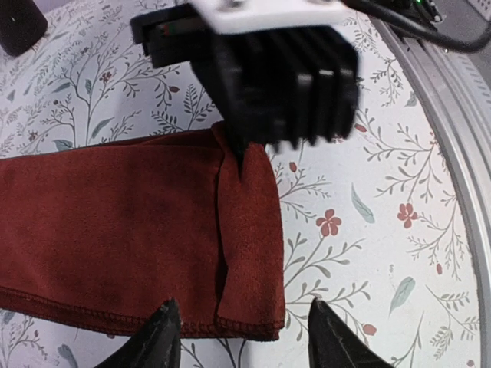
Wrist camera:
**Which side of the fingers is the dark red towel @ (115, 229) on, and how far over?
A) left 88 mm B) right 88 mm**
A)

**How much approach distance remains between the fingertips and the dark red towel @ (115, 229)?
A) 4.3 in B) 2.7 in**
B)

